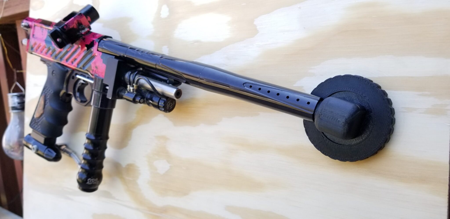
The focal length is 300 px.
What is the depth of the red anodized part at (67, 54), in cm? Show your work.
Endpoints: (27, 44), (105, 64)
Actual size ≈ 12.6 cm
Size in pixels = sqrt((105 - 27)^2 + (64 - 44)^2) = 81 px
Distance = focal length * actual size / size in pixels = 300 * 12.6 / 81 = 46.7 cm
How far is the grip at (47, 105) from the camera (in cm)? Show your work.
Endpoints: (61, 64), (40, 156)
Actual size ≈ 15.5 cm
Size in pixels = sqrt((61 - 40)^2 + (156 - 64)^2) = 94 px
Distance = focal length * actual size / size in pixels = 300 * 15.5 / 94 = 49.5 cm
